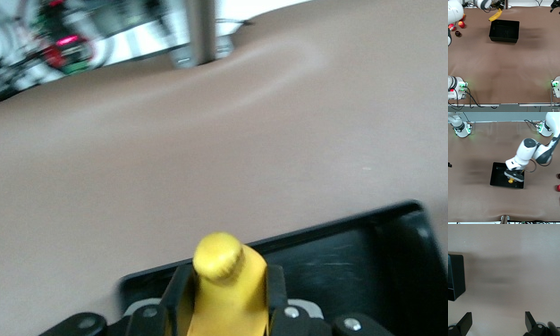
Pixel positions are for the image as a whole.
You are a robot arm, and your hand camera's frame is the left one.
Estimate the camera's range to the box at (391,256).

41.8 cm.

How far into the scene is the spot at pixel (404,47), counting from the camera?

50.8 cm.

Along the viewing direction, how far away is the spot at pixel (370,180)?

45.3 cm.

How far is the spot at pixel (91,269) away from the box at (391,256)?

36.6 cm.

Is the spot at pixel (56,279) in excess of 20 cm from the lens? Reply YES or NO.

YES.

